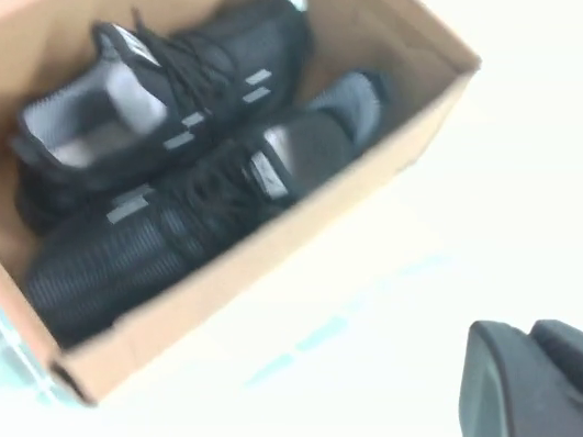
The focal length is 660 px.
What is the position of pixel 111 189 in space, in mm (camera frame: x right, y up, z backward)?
(-118, 19, -433)

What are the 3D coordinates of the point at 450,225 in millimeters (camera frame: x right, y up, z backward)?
(113, -5, -478)

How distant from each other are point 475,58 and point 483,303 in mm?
160

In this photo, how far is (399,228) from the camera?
0.473m

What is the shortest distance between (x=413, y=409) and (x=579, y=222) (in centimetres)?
18.7

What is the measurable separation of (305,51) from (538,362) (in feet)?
1.477

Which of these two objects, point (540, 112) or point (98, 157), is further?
point (540, 112)

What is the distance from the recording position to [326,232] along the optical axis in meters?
0.467

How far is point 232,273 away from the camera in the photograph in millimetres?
382

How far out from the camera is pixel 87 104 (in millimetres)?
417

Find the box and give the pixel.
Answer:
(247, 277)

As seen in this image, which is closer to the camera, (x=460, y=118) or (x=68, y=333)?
(x=68, y=333)

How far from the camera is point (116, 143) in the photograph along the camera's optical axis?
16.39 inches

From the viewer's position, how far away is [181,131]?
0.431m

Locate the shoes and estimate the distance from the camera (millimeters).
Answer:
[181,178], 420 millimeters

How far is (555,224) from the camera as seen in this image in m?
0.483

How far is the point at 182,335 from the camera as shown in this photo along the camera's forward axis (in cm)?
42.8

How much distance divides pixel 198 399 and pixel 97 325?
87mm

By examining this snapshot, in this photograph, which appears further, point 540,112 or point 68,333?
point 540,112
